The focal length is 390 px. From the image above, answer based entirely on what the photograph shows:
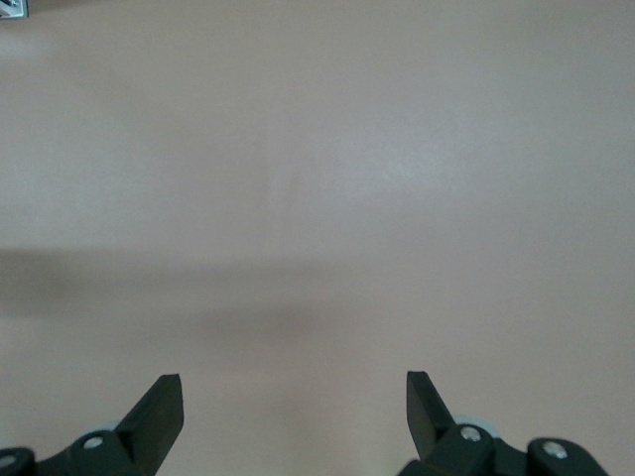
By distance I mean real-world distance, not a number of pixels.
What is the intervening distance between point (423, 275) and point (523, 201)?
0.674 ft

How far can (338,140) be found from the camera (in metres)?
0.648

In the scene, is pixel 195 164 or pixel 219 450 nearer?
pixel 195 164

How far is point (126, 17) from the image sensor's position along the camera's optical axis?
0.652 metres

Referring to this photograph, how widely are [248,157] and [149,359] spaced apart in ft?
1.370

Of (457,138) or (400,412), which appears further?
(400,412)

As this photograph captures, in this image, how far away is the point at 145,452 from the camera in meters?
0.119

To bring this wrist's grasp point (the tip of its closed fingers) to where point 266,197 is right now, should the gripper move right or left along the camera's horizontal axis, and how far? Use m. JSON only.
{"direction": "left", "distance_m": 0.082}

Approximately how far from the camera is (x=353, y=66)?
2.079ft

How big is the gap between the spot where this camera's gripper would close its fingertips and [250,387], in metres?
0.591

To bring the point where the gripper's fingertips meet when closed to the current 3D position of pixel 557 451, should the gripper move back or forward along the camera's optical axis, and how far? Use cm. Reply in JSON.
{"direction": "back", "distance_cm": 7.0}

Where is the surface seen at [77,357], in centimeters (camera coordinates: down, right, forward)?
(22.4, -45.9, 72.1)

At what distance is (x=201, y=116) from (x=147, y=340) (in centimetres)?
41.9

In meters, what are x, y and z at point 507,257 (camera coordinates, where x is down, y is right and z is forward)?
(0.030, 0.318, 0.647)

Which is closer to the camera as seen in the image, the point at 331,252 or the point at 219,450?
the point at 331,252

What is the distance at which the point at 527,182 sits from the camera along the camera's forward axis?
0.632 m

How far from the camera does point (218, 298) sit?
0.690 metres

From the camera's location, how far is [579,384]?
65.9cm

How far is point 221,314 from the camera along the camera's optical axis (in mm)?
693

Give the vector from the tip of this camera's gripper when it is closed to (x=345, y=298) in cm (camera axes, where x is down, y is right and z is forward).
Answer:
(4.5, 5.6, 51.1)

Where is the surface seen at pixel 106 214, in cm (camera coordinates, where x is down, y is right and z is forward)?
(-4.5, -38.6, 68.9)

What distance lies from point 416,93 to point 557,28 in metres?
0.240

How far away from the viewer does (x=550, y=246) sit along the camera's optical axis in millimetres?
640

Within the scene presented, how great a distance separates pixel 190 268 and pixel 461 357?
0.505 metres

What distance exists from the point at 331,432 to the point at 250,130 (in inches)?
22.14
